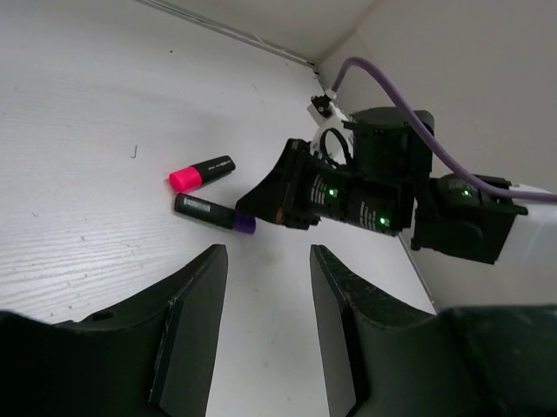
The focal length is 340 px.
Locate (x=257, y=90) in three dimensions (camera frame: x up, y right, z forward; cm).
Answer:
(22.5, -4.4, 62.2)

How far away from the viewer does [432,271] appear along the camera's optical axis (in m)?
0.79

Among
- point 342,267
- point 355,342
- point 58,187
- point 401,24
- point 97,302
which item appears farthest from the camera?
point 401,24

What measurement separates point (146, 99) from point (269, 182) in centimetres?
19.3

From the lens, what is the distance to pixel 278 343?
0.40 metres

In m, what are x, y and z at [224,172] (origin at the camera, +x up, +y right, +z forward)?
(0.054, -0.074, 0.448)

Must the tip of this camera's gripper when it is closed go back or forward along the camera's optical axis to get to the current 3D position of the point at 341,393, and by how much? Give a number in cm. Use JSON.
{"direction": "back", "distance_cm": 7.3}

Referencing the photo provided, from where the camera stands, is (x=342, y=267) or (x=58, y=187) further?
(x=58, y=187)

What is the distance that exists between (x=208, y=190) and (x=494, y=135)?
58.3cm

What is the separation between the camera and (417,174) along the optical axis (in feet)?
0.97

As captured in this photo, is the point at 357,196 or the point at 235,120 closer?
the point at 357,196

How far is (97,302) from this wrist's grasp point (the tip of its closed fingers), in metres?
0.21

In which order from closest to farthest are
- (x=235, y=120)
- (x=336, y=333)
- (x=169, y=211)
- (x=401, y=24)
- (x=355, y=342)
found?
(x=355, y=342)
(x=336, y=333)
(x=169, y=211)
(x=235, y=120)
(x=401, y=24)

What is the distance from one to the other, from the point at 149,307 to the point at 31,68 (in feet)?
1.26

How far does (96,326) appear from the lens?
0.06 meters

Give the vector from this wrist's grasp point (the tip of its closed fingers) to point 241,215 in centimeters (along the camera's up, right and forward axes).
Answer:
(1.3, -4.3, 27.2)

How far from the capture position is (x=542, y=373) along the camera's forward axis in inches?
1.21

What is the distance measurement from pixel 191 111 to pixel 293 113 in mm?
257

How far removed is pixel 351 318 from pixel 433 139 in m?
0.25

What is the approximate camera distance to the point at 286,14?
28.12 inches

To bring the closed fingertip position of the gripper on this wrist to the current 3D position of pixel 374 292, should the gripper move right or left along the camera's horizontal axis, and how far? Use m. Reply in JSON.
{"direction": "right", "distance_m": 0.031}

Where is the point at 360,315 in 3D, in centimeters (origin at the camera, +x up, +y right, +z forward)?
(-2.1, 1.7, 7.1)

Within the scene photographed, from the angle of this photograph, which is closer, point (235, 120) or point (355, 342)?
point (355, 342)

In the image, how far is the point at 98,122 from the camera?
1.203 ft

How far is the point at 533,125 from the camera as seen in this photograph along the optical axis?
0.63 m

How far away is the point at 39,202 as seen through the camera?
0.29 metres

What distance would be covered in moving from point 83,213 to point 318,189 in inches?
8.96
